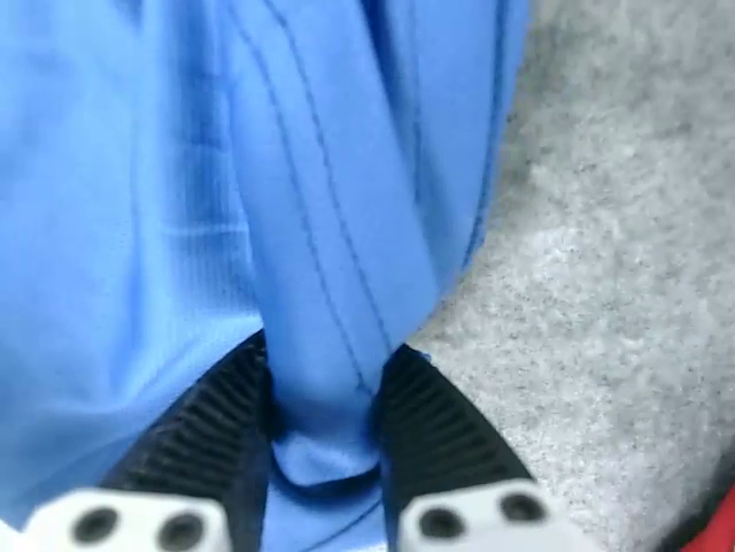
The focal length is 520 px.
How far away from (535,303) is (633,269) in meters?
0.026

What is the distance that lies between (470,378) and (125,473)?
0.102 meters

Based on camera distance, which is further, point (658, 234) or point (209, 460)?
point (658, 234)

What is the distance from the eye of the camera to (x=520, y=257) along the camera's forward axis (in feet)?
0.436

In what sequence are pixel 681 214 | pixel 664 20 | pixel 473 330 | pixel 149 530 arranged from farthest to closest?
1. pixel 473 330
2. pixel 681 214
3. pixel 664 20
4. pixel 149 530

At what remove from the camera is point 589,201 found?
0.124 meters

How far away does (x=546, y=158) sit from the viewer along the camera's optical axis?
0.384ft

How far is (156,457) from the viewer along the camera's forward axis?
86 mm

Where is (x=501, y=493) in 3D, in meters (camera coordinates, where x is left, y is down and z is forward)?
(-0.021, 0.034, 0.078)

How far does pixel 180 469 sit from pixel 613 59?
0.364 ft

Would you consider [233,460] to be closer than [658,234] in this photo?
Yes

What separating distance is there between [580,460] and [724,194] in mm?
99

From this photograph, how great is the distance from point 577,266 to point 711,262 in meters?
0.034

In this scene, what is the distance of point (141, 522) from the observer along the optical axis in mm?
72

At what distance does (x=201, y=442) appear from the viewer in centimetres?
9.0

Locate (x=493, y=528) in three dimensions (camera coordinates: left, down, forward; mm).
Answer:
(-18, 36, 73)

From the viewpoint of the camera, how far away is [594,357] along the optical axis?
15.2 centimetres

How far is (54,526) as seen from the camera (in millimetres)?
71

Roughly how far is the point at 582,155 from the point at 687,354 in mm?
76

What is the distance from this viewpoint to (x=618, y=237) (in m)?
0.130

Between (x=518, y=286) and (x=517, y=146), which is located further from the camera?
(x=518, y=286)

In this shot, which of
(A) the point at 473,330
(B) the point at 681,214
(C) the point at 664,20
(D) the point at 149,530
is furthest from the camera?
(A) the point at 473,330

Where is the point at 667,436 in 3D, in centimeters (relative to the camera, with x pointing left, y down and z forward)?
(-10.0, 5.5, 17.1)
